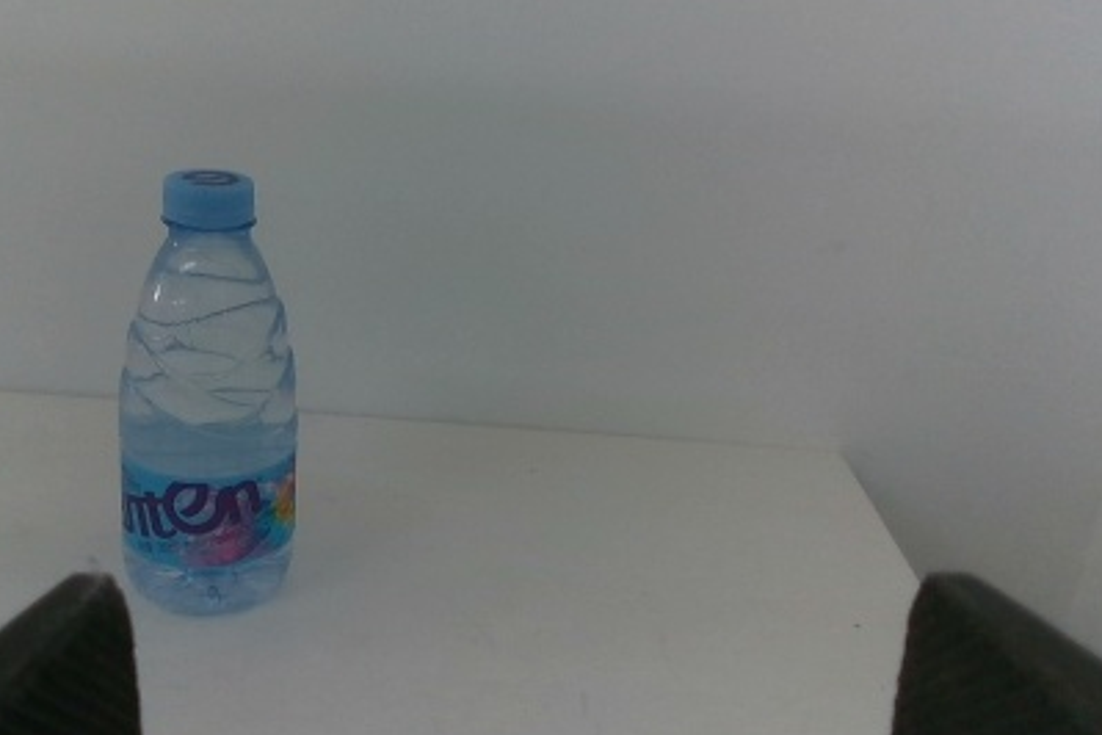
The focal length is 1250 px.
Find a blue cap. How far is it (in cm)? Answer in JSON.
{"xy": [211, 194], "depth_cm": 43.2}
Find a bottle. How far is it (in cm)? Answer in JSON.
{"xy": [211, 426], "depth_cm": 44.8}
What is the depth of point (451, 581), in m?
0.51
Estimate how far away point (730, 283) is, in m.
0.63
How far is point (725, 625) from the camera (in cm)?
49.7
